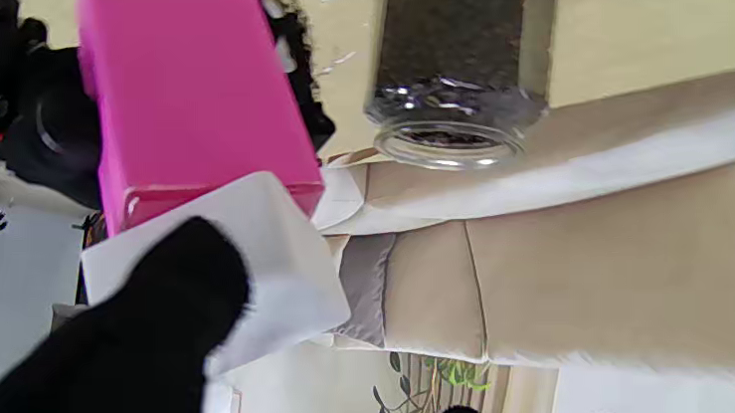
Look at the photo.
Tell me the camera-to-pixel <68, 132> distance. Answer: 17.4 cm
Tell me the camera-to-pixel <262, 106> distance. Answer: 17.1 cm
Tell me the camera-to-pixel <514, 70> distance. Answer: 31.7 cm
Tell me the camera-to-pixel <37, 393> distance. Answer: 5.8 cm
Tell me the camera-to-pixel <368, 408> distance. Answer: 93.2 cm
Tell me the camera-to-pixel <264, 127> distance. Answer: 16.8 cm
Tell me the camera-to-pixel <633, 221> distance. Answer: 61.1 cm
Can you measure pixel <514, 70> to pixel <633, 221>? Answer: 37.5 cm
